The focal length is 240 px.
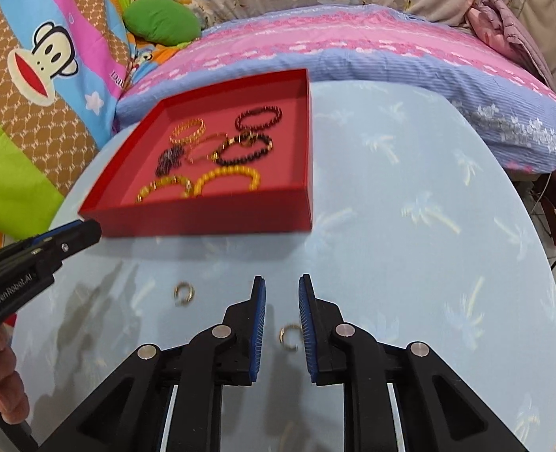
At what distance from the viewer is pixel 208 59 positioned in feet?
1.563

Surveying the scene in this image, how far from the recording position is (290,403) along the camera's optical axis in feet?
0.397

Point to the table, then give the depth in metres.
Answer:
(418, 235), 0.167 metres

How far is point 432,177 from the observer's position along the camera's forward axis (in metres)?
0.195

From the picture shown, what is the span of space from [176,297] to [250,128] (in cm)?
21.5

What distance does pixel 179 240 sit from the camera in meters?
0.210

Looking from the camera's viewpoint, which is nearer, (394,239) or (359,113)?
(394,239)

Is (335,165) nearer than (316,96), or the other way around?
(335,165)

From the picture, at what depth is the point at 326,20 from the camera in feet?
2.077

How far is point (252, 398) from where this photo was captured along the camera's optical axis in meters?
0.126

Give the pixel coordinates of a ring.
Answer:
(290,337)

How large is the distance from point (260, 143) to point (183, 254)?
151 millimetres

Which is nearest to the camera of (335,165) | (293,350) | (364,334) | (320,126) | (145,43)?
(364,334)

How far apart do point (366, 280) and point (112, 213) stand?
0.720 ft

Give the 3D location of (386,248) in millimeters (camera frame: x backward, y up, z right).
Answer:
(-168, -17, 79)

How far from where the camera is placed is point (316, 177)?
0.222m

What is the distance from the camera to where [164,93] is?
0.424m

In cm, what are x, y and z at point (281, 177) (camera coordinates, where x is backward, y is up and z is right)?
(-22.8, 4.5, 0.3)

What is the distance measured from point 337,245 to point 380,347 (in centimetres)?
11.2
